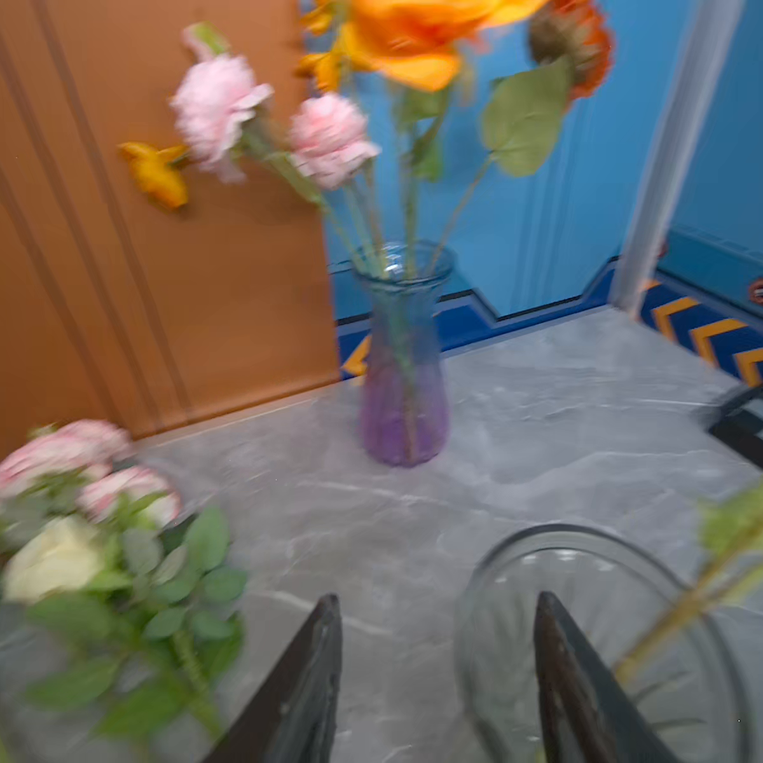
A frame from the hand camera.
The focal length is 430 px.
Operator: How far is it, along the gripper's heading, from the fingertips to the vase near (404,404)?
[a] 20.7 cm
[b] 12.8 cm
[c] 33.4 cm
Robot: c
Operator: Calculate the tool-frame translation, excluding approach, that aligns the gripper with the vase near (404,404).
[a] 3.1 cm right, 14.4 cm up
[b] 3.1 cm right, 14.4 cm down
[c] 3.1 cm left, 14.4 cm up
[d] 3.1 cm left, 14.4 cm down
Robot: d
